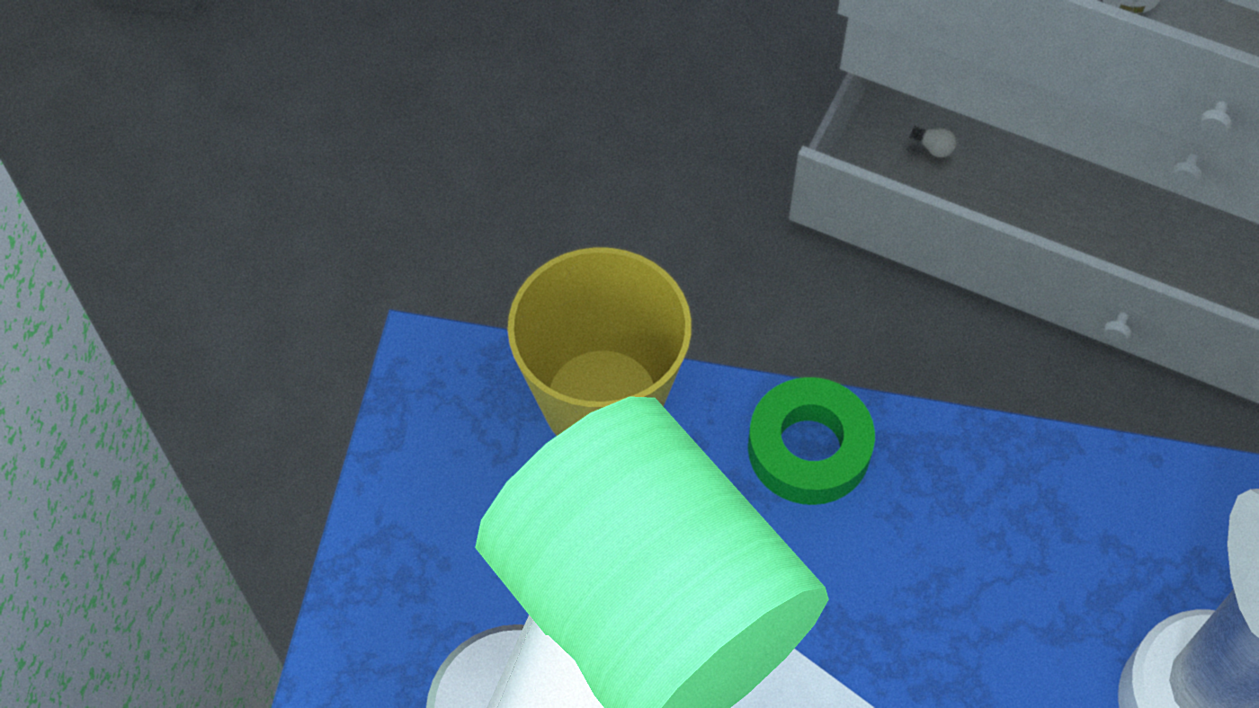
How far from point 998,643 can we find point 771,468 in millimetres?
139

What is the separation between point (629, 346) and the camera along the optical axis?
911mm

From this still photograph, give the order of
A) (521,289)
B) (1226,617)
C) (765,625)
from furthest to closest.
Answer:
(521,289)
(1226,617)
(765,625)

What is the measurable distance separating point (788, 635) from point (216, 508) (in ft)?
4.76

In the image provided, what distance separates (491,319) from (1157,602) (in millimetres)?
1151

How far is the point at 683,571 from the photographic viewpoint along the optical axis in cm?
41.1

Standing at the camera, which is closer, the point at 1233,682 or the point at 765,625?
the point at 765,625

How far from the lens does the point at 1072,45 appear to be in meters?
1.64

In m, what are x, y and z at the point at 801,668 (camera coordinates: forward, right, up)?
(0.839, 0.083, -0.152)

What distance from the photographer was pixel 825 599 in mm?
438

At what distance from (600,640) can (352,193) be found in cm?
163.2

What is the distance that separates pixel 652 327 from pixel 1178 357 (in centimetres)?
112.2

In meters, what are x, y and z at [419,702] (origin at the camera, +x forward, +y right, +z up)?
(0.833, -0.101, -0.167)

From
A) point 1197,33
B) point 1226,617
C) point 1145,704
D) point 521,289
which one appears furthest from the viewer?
point 1197,33

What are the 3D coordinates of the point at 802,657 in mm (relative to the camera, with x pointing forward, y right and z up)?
(842, 84, -147)

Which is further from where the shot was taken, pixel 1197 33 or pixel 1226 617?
pixel 1197 33

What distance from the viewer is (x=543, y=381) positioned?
0.90 metres

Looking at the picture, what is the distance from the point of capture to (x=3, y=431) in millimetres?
953

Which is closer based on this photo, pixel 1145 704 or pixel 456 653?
pixel 456 653

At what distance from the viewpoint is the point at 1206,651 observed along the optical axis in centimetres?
75.0

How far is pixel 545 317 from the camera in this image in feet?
2.88

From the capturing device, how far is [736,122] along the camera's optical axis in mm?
2045

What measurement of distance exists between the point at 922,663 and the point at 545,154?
1.27 m
